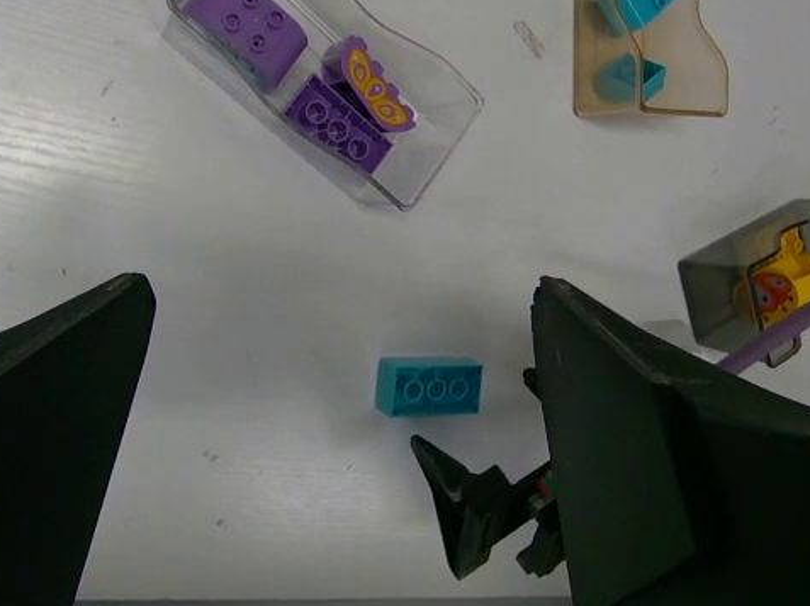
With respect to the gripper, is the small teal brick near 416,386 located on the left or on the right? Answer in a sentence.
To line up with the small teal brick near 416,386, the gripper must shift right.
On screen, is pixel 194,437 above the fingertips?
No.
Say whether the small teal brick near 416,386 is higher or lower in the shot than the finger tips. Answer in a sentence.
In the shot, the small teal brick near 416,386 appears lower than the finger tips.
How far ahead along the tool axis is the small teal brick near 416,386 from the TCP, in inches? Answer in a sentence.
Depth-wise, along the approach, the small teal brick near 416,386 lies in front of the fingers by 3.9 in.
